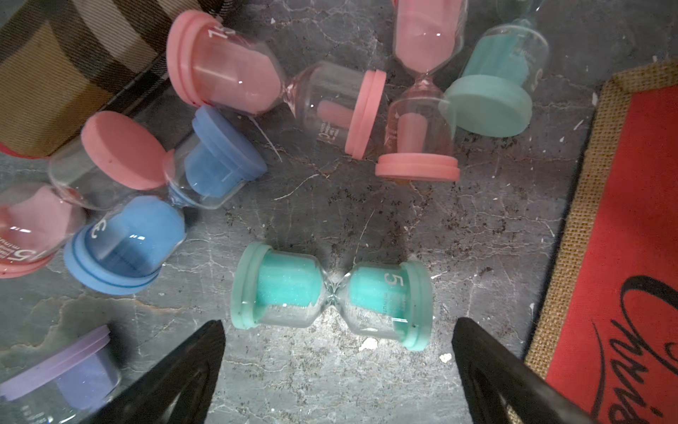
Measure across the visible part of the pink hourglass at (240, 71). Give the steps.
True size ≈ 10.3 cm
Opposite edges: (167, 48), (375, 116)
Size in pixels = sqrt((375 - 167)^2 + (116 - 48)^2) = 219 px
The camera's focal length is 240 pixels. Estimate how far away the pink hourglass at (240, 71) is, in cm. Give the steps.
Depth = focal length * true size / size in pixels = 240 * 10.3 / 219 = 11.3 cm
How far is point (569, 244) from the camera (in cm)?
15.1
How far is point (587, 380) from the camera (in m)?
0.145
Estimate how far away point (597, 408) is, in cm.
14.3
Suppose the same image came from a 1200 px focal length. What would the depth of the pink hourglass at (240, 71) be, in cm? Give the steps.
Depth = focal length * true size / size in pixels = 1200 * 10.3 / 219 = 56.4 cm
